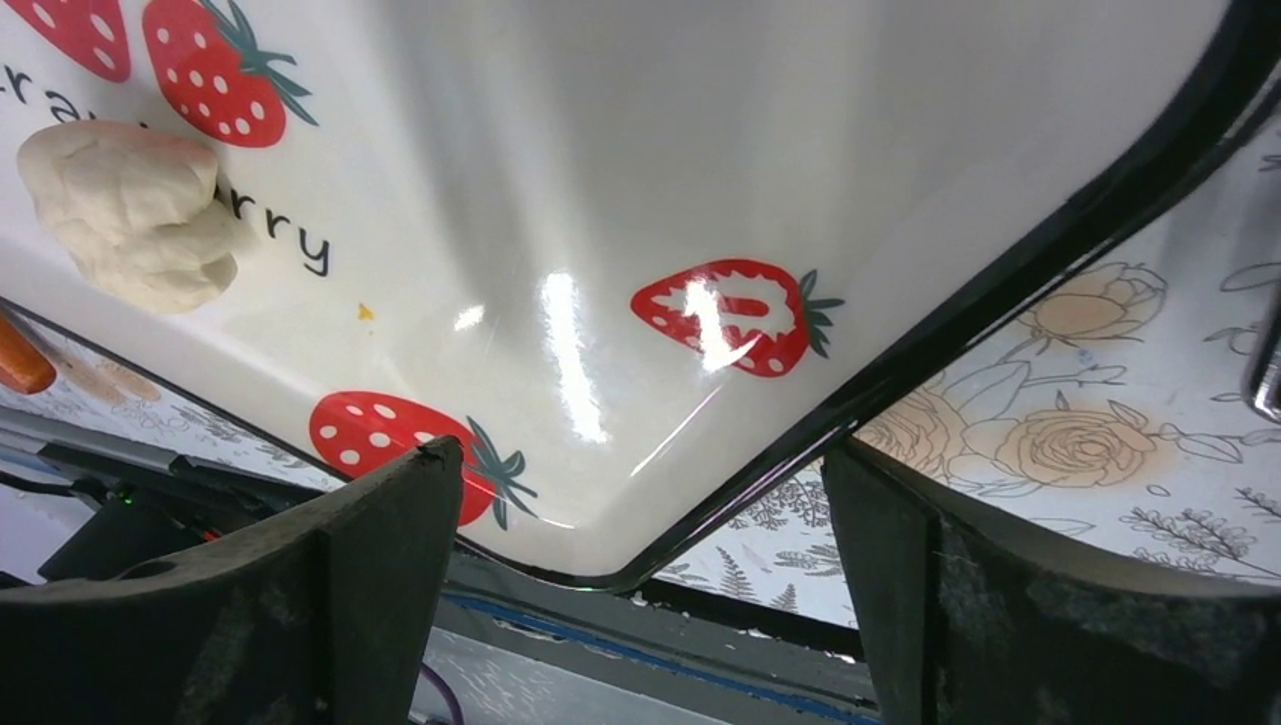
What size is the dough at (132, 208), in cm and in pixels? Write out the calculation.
Actual size ≈ 4.5 cm
Edge pixels: (102, 121), (170, 314)
Apparent size = √((170 - 102)² + (314 - 121)²) = 205 px
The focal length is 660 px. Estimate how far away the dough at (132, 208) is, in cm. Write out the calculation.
Depth = focal length × actual size / apparent size = 660 × 4.5 / 205 = 14.5 cm
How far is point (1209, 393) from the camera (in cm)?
11.7
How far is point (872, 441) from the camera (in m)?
0.156
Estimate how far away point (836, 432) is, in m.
0.152
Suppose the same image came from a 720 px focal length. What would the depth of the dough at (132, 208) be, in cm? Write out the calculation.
Depth = focal length × actual size / apparent size = 720 × 4.5 / 205 = 15.8 cm
